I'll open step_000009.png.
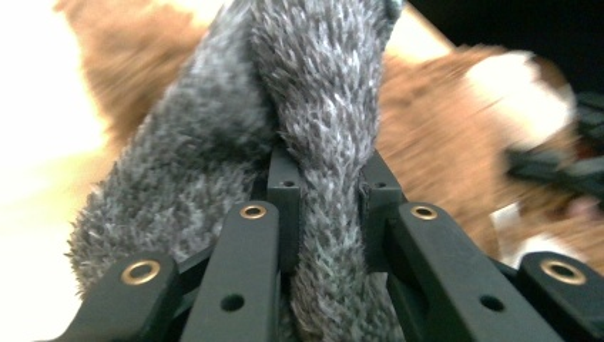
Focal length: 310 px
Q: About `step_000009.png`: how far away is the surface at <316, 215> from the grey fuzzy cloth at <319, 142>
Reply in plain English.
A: The real-world distance between the grey fuzzy cloth at <319, 142> and the surface at <316, 215> is approximately 2.0cm.
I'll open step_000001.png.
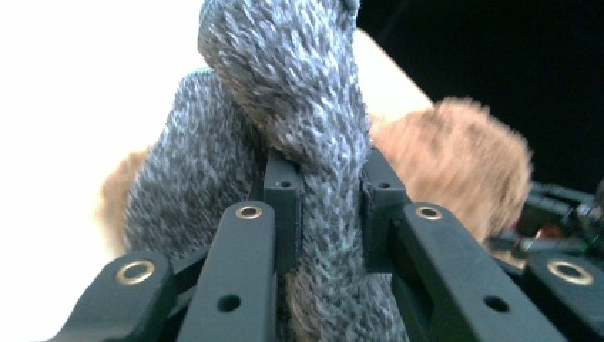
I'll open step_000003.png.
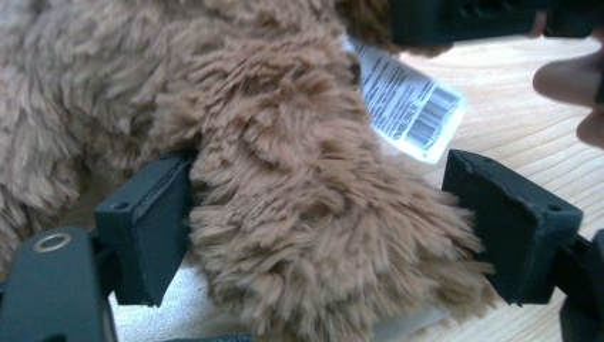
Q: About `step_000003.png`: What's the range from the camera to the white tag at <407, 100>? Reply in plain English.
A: Measured from the camera, the white tag at <407, 100> is 13.6cm away.
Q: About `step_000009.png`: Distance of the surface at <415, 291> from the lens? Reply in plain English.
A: Relative to the camera, the surface at <415, 291> sits at a depth of 7.1cm.
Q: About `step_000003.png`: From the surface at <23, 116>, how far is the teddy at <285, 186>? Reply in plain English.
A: The straight-line distance between the surface at <23, 116> and the teddy at <285, 186> is 8.9cm.
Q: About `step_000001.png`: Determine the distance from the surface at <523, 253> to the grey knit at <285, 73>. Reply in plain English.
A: Measured point to point, the surface at <523, 253> and the grey knit at <285, 73> are 28.2cm apart.
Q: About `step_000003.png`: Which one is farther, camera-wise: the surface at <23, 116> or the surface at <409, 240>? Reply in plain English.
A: Ranking the surface at <23, 116> and the surface at <409, 240> by depth, the farther comes out as the surface at <23, 116>.
